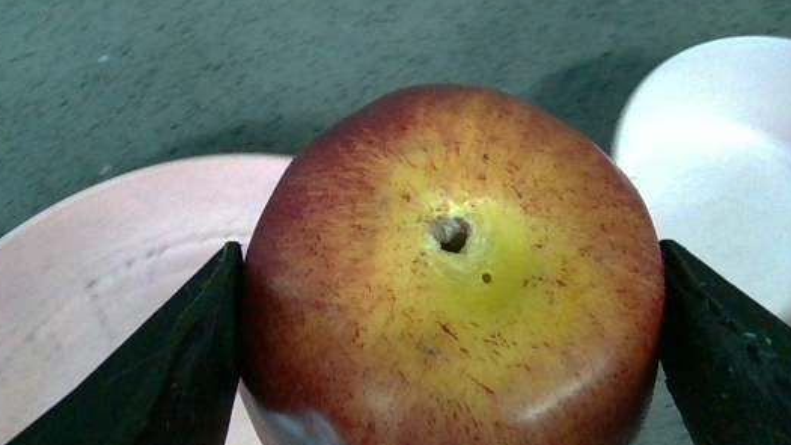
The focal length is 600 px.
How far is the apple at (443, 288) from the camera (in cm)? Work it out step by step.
True size: about 6.1 cm
Opposite edges: (243, 288), (663, 288)
Size in pixels = 663 - 243 = 420 px
Depth = focal length * true size / size in pixels = 600 * 6.1 / 420 = 8.7 cm
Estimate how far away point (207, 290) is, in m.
0.083
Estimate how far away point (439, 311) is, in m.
0.080
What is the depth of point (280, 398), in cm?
8.3
